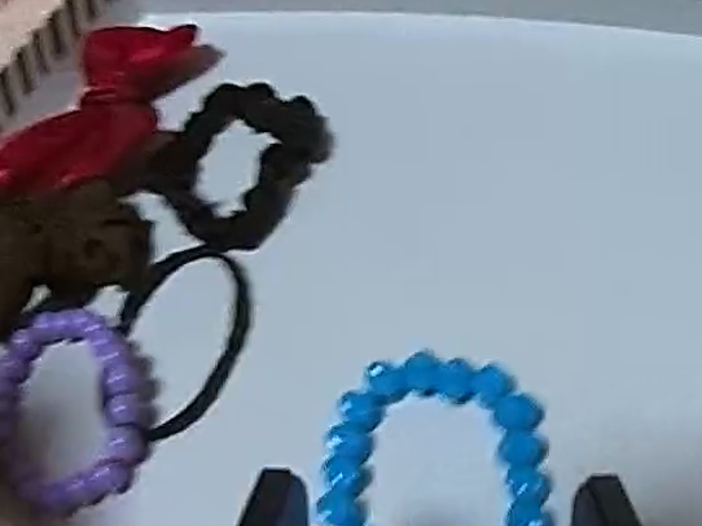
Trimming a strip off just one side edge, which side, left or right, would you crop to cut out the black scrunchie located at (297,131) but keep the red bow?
Right.
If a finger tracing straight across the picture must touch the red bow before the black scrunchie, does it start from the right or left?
Left.
